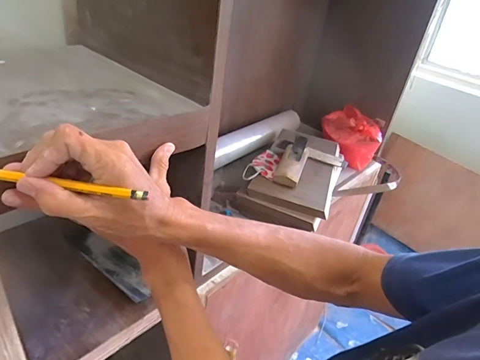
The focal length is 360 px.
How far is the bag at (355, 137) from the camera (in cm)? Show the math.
Edge pixels: (326, 115), (367, 165)
Physical size ≈ 19.6 cm
Size in pixels = sqrt((367 - 326)^2 + (165 - 115)^2) = 65 px
Distance = focal length * physical size / size in pixels = 360 * 19.6 / 65 = 108.6 cm
